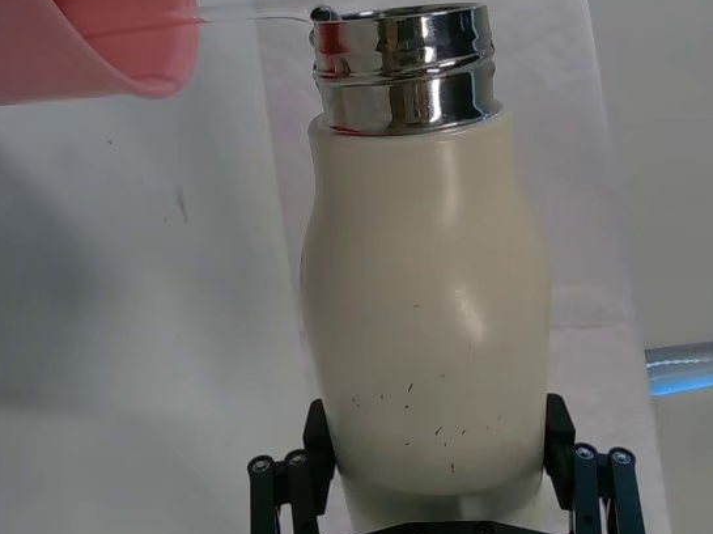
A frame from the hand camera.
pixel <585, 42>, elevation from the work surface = 29.4 centimetres
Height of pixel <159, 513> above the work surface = 0.0 centimetres
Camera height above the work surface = 14.2 centimetres
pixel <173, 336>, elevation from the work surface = 0.0 centimetres
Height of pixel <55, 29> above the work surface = 7.9 centimetres
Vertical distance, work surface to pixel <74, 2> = 5.4 centimetres
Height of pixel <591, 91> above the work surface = 29.2 centimetres
